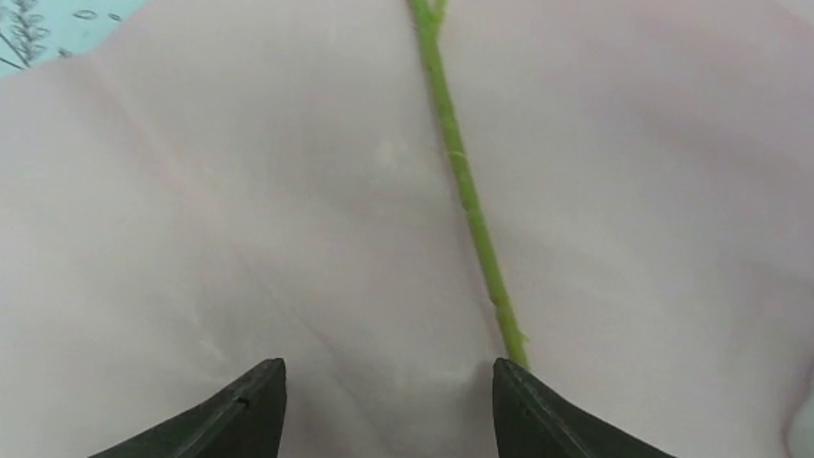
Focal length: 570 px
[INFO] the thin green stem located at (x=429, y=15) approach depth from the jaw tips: 9.0 centimetres
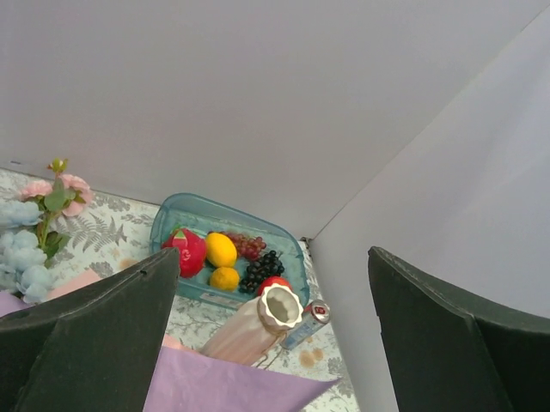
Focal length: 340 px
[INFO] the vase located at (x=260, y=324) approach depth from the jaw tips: 10.4 centimetres
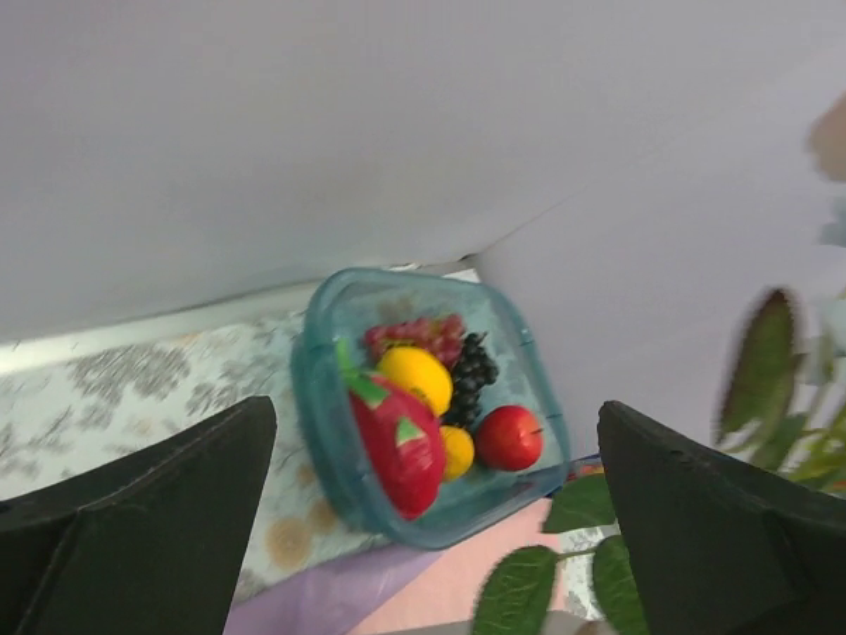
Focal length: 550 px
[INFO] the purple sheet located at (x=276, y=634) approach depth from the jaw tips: 0.6 centimetres
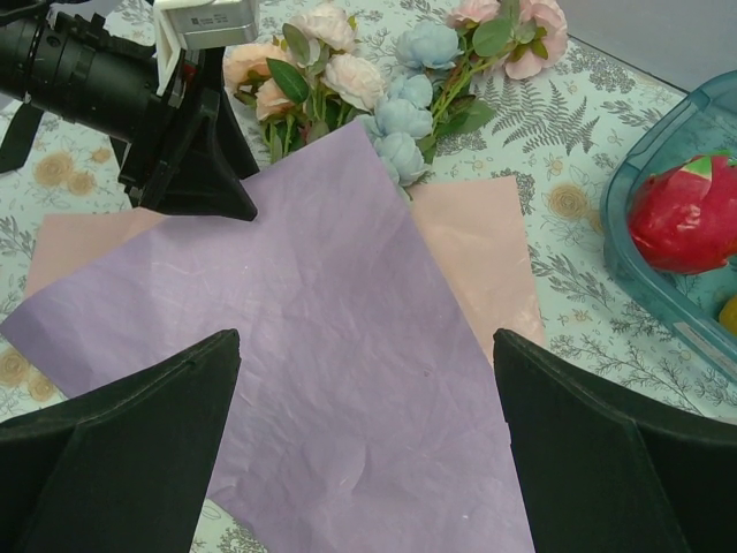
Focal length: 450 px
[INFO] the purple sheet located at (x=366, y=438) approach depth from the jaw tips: 5.2 centimetres
